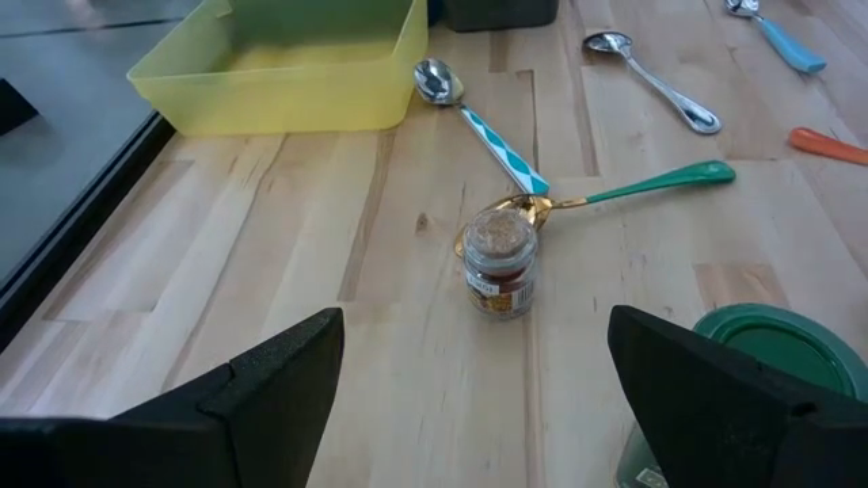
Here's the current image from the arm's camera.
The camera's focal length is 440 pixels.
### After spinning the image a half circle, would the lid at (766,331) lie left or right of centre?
Left

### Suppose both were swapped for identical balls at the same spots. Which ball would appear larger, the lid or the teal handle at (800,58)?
The lid

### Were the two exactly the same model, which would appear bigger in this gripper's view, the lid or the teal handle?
The lid

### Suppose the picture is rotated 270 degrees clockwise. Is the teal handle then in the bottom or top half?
Top

